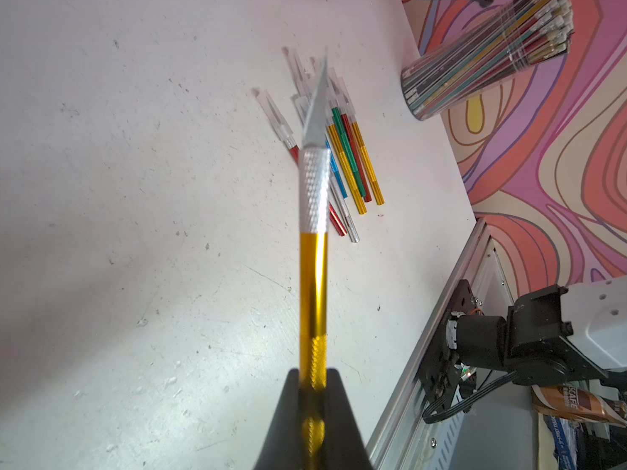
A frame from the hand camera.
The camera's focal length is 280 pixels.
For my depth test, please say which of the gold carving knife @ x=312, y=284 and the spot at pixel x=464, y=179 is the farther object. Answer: The spot at pixel x=464, y=179.
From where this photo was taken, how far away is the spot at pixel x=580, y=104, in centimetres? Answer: About 44cm.
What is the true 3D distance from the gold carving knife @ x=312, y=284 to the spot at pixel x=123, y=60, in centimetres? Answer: About 18cm.
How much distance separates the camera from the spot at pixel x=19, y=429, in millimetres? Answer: About 120mm.
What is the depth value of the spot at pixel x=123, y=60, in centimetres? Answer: About 17cm.
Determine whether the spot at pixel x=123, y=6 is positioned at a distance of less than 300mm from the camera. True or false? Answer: True.
